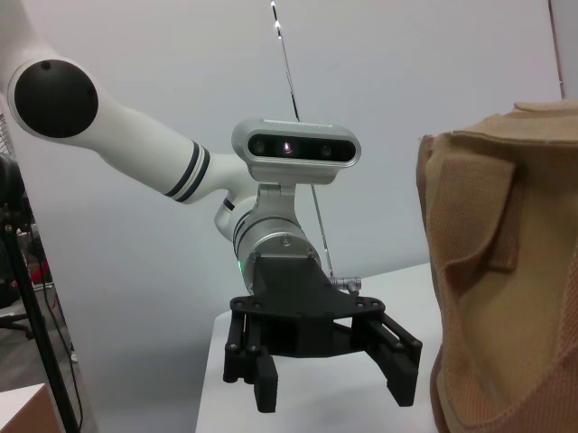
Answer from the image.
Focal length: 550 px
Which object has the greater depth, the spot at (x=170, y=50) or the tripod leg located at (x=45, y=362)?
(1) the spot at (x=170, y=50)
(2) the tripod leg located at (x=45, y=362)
(2)
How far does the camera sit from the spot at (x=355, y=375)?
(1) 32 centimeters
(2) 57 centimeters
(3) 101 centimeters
(2)
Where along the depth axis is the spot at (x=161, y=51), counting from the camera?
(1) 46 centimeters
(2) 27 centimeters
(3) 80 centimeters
(3)
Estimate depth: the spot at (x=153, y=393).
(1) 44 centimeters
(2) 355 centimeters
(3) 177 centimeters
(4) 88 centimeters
(4)
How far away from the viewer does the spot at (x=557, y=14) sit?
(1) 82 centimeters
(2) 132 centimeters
(1)
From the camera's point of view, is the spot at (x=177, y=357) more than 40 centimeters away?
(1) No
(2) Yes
(2)
